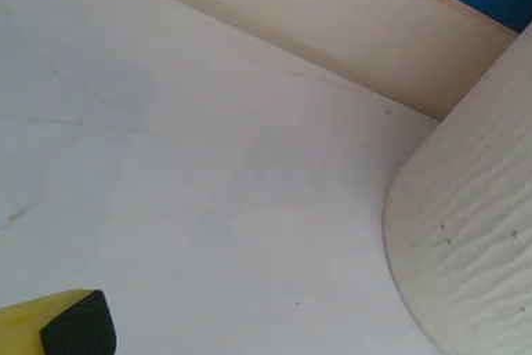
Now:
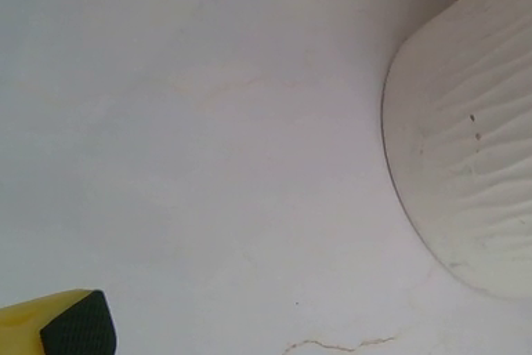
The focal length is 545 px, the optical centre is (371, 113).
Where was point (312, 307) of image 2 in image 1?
out of view
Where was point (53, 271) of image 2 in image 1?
[121, 349]
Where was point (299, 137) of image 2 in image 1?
[311, 247]
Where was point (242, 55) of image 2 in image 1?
[265, 187]
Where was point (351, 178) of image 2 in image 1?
[357, 279]
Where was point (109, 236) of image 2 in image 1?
[162, 324]
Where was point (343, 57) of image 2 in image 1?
[348, 182]
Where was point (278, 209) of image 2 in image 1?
[294, 304]
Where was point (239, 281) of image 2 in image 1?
out of view
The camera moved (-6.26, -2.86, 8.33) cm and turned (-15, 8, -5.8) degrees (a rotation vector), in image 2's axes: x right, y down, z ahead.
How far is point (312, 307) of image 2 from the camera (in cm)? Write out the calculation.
Match in image 1: out of view, so can't triangulate
Depth ≈ 29.0 cm
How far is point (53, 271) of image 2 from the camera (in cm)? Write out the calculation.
Match in image 1: (121, 349)
Lens distortion: small
Without the rotation = (121, 349) rotated by (15, -8, 5.8) degrees = (28, 176)
Shift in y = 176 − 271 = -95 px
Pixels from centre = 176 − 113 = 63 px
Depth = (focal length × move down − pixels from centre × move ahead) / shift = (545 × (-2.86) − 63 × 8.33) / (-95) = (-1558.7 − 524.79) / (-95) = -2083.49 / (-95) = 21.9 cm
